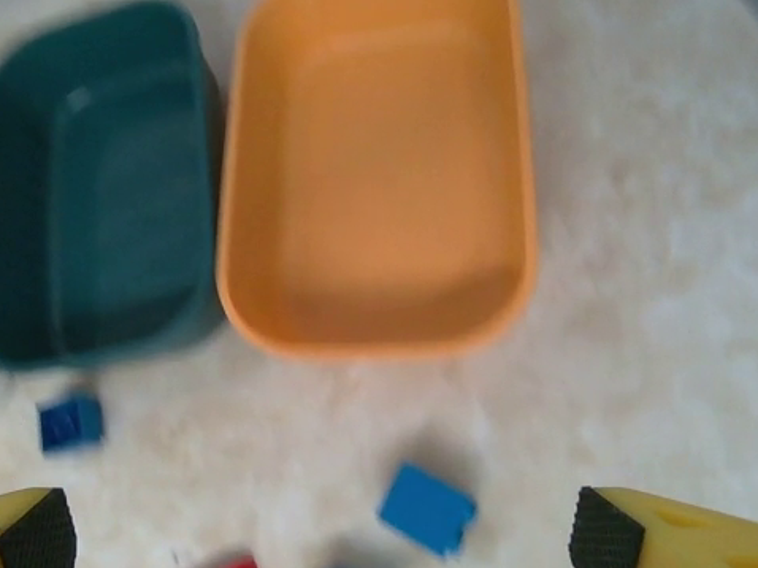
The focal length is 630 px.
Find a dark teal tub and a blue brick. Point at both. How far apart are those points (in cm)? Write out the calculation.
Dark teal tub: at (100, 148), depth: about 46.6 cm
Blue brick: at (432, 513), depth: about 30.7 cm
Offset in the image plane: about 30.7 cm
Depth offset = 46.6 - 30.7 = 15.9 cm
Straight-line distance = sqrt(offset in the image plane^2 + depth offset^2) = sqrt(30.7^2 + 15.9^2) = 34.6 cm
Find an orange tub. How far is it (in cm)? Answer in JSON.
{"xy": [378, 229], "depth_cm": 38.6}
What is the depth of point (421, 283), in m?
0.369
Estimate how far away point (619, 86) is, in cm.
37.4
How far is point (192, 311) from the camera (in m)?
0.330
